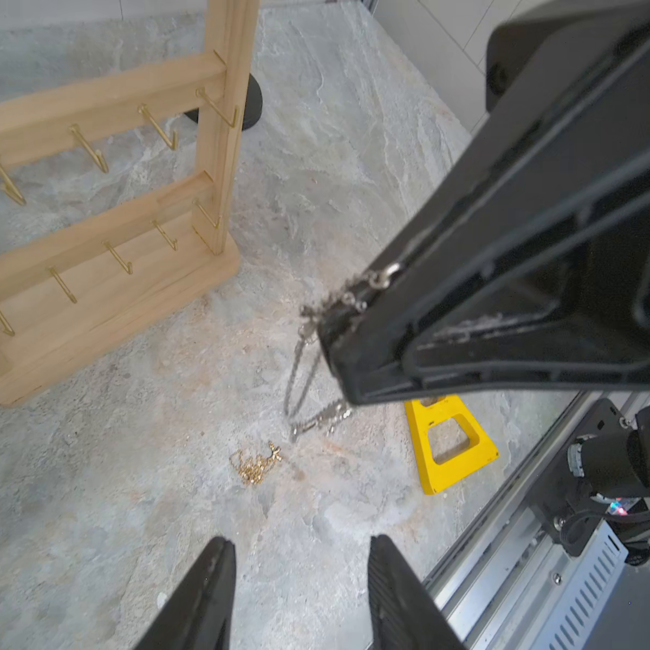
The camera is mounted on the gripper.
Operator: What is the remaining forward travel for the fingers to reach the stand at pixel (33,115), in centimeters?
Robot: About 13.9 cm.
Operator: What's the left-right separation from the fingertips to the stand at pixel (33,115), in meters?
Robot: Close to 0.129 m left.
